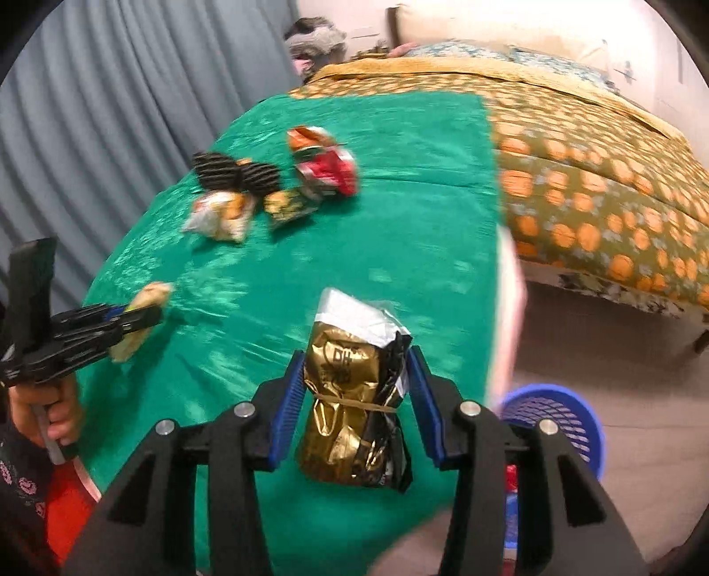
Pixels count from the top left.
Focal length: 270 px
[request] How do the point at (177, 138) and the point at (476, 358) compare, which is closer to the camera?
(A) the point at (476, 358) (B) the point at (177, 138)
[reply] (A) the point at (476, 358)
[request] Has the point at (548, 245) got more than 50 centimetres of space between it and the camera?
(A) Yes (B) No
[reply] (B) No
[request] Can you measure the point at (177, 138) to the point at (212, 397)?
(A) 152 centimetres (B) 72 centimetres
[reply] (A) 152 centimetres
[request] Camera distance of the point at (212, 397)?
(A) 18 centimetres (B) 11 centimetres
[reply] (A) 18 centimetres
